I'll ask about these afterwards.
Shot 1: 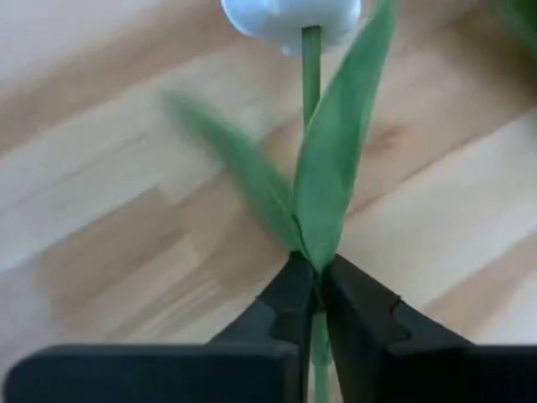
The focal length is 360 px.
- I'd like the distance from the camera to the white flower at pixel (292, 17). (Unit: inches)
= 3.7
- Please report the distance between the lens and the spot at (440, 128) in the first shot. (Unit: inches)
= 5.0
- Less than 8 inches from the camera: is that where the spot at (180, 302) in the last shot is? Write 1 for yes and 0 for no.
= 1
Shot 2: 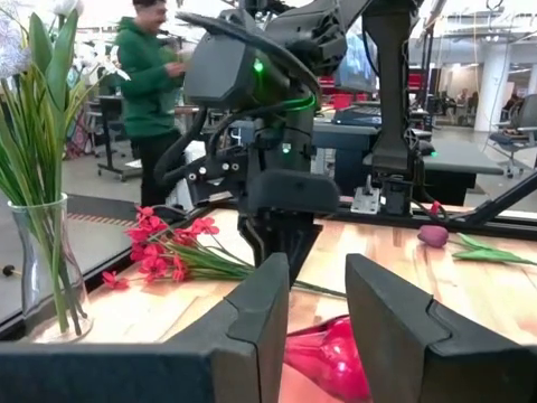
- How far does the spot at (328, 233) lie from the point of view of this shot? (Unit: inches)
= 24.7
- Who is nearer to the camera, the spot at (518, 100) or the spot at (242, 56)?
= spot at (242, 56)
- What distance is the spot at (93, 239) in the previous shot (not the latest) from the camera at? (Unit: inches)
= 4.5
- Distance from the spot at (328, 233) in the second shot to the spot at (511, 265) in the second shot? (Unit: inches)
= 11.1
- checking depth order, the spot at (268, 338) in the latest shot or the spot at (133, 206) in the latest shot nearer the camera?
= spot at (268, 338) in the latest shot
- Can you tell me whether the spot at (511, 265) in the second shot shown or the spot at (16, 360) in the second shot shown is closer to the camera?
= spot at (16, 360) in the second shot shown
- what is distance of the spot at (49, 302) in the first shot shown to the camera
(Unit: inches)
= 4.5
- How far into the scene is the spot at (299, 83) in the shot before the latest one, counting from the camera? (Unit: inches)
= 4.6
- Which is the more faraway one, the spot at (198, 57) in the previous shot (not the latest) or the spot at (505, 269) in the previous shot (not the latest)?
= spot at (505, 269) in the previous shot (not the latest)
